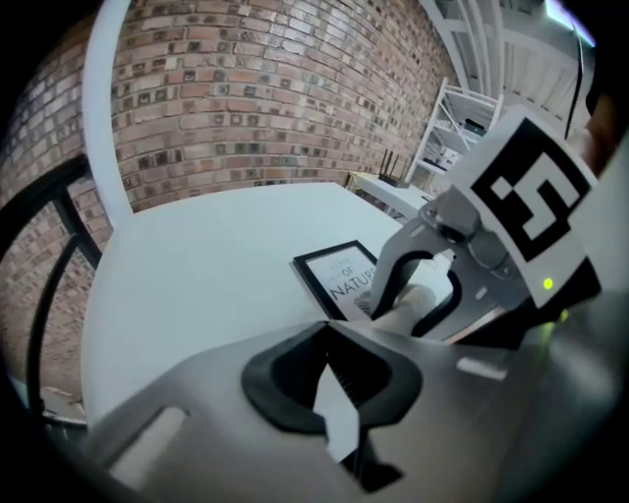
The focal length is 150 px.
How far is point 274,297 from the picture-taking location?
203mm

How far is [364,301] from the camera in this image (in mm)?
225

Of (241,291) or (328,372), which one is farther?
(241,291)

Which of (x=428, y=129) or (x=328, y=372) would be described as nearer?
(x=328, y=372)

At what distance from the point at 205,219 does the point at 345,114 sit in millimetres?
882

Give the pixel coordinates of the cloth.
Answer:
(420,306)

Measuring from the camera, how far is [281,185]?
0.498 m

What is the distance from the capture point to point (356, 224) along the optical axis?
0.405 m

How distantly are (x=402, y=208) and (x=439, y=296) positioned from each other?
64.6 cm

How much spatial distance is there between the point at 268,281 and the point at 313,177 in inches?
30.89

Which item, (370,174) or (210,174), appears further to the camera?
(370,174)

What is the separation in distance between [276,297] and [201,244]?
0.179 m

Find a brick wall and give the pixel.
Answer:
(276,98)

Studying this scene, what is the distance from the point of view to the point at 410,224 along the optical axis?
0.121m

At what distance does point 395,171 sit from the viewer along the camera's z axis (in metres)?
1.275

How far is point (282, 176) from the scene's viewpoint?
722mm

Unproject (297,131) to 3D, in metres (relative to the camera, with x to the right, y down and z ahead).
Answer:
(-0.100, -0.573, 0.598)

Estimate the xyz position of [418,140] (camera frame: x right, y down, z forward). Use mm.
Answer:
(1030, -1121, 1141)

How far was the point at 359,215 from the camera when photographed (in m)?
0.447
